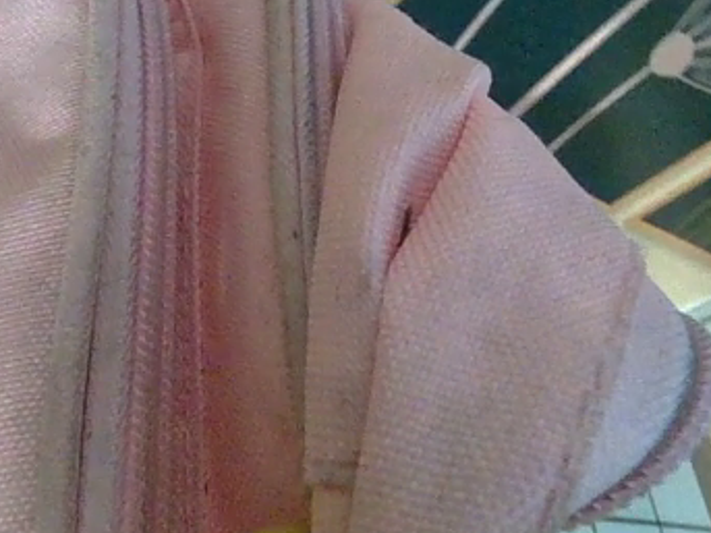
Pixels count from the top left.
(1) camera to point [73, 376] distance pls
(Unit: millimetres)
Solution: 100 millimetres
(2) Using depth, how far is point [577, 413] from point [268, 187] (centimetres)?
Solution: 5.2 centimetres
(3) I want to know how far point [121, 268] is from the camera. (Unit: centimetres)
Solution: 10.4 centimetres
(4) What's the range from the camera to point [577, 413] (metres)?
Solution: 0.066 metres
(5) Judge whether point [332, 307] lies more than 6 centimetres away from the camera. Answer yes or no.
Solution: yes
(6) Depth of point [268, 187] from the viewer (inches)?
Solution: 4.1 inches
